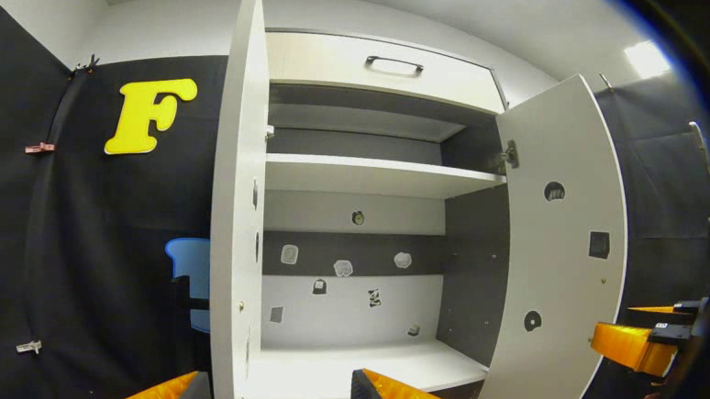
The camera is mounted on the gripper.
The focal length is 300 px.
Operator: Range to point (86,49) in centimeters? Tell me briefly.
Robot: Close to 69.2 centimetres.
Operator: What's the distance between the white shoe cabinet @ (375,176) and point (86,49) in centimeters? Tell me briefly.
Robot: Looks like 132.2 centimetres.
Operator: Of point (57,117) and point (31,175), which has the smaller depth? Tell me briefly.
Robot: Point (31,175), it seems.
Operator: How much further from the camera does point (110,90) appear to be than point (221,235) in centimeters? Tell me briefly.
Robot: By about 51.5 centimetres.
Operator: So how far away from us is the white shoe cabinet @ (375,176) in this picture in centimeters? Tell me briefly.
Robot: 57.3 centimetres, roughly.
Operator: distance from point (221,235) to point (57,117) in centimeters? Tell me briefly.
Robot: Roughly 102.8 centimetres.
